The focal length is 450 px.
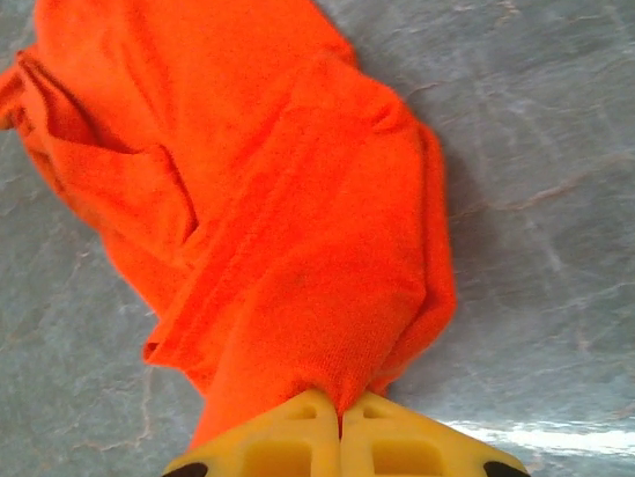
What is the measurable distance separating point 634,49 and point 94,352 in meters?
0.331

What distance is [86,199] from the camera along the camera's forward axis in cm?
24.2

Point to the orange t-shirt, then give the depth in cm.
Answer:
(268, 200), 18.6 cm

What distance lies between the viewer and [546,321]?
0.155m

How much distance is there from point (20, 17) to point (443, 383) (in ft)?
1.191

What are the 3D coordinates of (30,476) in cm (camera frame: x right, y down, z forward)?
(-22.9, 19.0, 37.0)

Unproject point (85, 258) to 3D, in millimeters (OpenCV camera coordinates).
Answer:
(-153, 13, 305)

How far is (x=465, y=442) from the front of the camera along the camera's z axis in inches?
2.65

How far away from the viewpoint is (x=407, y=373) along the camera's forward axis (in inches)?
7.31

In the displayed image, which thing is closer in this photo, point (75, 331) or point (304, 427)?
point (304, 427)

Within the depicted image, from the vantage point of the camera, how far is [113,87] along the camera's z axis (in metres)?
0.231

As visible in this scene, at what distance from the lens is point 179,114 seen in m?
0.214

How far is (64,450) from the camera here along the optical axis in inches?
13.36

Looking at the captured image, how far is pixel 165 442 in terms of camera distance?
0.275m

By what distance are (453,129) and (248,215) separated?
89 mm

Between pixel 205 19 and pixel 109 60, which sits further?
pixel 109 60

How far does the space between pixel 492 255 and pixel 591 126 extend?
2.13 inches

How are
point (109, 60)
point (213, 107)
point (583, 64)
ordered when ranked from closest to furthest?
point (583, 64)
point (213, 107)
point (109, 60)
